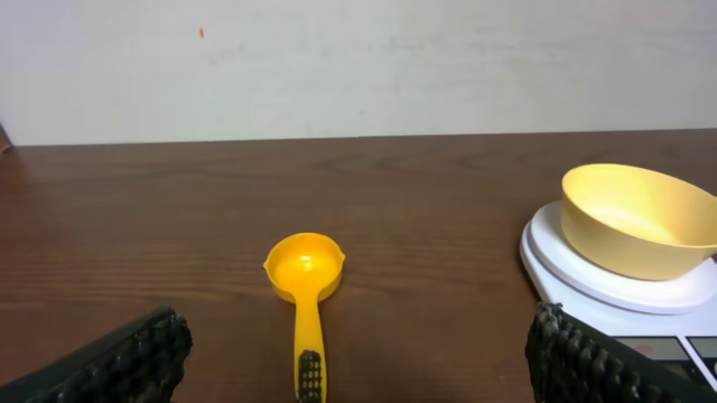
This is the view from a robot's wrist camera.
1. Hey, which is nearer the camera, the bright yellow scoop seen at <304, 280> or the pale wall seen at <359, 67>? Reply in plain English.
The closer one is the bright yellow scoop.
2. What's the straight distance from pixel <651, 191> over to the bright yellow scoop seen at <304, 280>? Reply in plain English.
That's roughly 319 millimeters.
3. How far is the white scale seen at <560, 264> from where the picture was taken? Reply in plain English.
Estimated at 295 millimeters.
